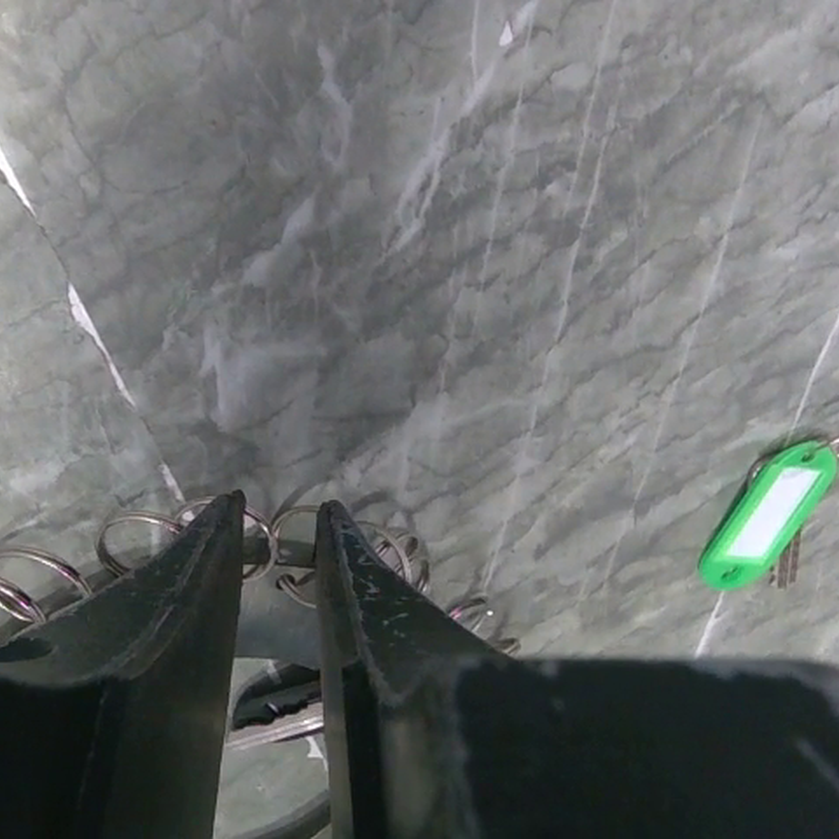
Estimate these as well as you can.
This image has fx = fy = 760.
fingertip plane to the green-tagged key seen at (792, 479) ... 2.9 centimeters
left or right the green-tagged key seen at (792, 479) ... right
